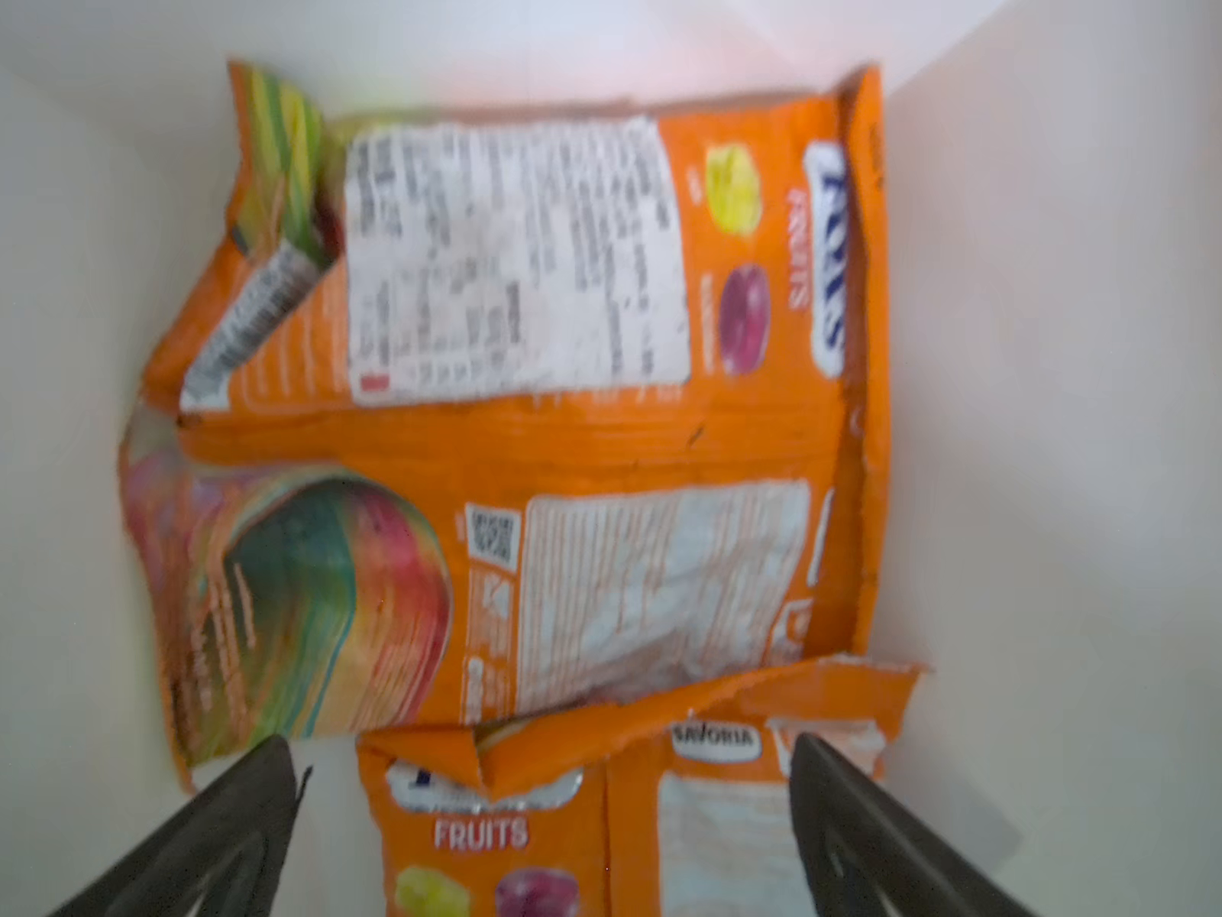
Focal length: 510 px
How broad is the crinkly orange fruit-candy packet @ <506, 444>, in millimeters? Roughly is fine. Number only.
153
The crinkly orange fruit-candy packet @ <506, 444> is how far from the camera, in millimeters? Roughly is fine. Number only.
93
